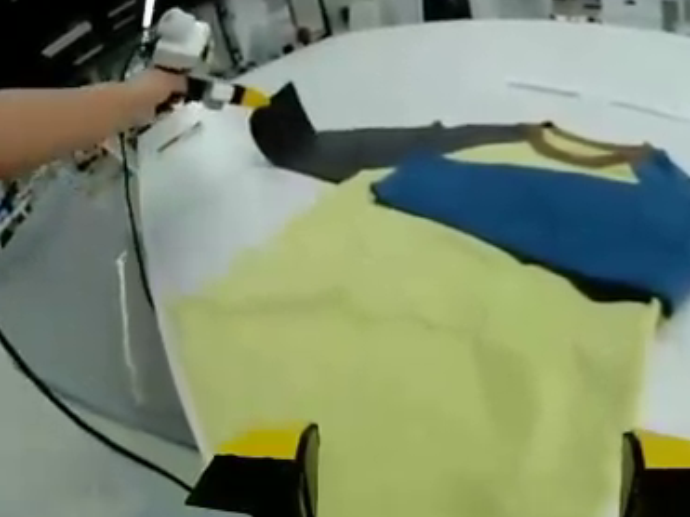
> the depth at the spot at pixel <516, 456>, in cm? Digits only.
15.3
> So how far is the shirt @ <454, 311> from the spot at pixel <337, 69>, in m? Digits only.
0.960
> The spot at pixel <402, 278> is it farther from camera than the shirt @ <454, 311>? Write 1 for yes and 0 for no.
1
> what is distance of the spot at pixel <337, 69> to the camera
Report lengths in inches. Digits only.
39.9
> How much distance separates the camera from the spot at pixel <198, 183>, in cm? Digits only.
63.2
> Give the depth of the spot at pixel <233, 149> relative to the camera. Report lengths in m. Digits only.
0.710
